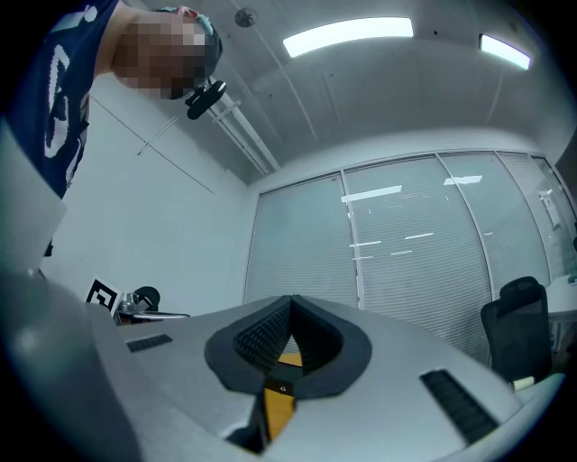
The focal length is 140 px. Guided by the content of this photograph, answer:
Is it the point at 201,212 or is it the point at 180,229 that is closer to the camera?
the point at 180,229

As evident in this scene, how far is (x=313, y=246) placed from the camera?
46.90 inches

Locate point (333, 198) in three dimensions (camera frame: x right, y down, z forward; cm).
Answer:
(42.6, -30.5, 130.3)

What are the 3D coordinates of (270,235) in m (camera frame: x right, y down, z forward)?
(-0.208, 0.067, 1.455)

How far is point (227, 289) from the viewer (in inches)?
53.29

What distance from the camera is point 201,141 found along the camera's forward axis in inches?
53.30

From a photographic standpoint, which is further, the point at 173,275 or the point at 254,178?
the point at 254,178

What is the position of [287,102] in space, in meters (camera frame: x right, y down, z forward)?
(-0.049, -1.989, 1.693)

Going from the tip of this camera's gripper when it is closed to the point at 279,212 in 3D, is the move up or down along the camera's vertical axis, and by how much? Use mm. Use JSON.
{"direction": "up", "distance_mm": 238}

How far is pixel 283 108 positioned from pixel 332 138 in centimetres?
97.8

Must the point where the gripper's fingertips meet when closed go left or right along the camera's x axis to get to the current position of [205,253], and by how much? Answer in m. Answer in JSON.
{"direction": "left", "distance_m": 0.847}

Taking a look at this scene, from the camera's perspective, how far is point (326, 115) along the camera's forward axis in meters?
1.802

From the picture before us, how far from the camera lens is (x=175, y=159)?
105.4 centimetres

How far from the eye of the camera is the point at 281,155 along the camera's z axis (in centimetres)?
199.0

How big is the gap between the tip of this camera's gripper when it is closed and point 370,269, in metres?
1.031

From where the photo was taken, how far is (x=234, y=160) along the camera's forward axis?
6.088 feet

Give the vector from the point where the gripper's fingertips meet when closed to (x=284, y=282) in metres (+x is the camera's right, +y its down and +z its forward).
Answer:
(-0.045, 0.429, 1.061)

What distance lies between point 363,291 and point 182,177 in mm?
1906

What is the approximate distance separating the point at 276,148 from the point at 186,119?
1439 millimetres

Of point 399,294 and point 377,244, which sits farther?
point 377,244

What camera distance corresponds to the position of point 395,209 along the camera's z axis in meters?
0.976

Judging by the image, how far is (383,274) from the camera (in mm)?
847

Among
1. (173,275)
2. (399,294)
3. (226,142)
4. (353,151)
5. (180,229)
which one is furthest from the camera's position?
(226,142)

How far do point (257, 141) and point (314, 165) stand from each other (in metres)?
0.755

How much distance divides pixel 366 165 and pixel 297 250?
3.738 ft

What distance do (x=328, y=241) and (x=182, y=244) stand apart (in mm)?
1308

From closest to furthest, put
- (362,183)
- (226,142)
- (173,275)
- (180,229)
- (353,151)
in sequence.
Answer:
(173,275) < (180,229) < (362,183) < (353,151) < (226,142)
